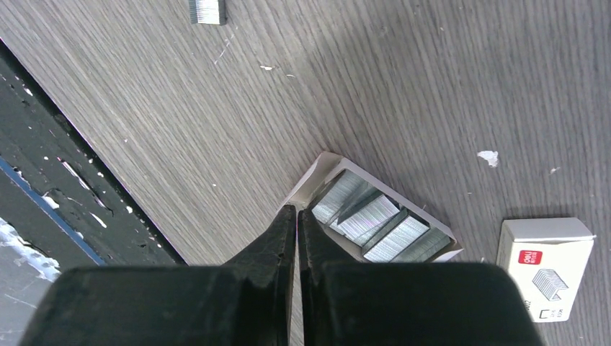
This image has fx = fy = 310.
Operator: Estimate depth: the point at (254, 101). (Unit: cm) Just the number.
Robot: 14.3
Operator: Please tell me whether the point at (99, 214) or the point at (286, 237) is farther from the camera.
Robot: point at (99, 214)
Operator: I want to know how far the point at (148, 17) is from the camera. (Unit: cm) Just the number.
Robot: 13.2
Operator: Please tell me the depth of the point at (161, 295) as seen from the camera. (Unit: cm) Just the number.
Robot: 3.2
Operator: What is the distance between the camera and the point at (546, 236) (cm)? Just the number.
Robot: 13.5
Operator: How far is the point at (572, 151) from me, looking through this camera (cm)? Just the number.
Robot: 12.8
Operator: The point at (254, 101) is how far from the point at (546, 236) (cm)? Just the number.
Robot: 14.3
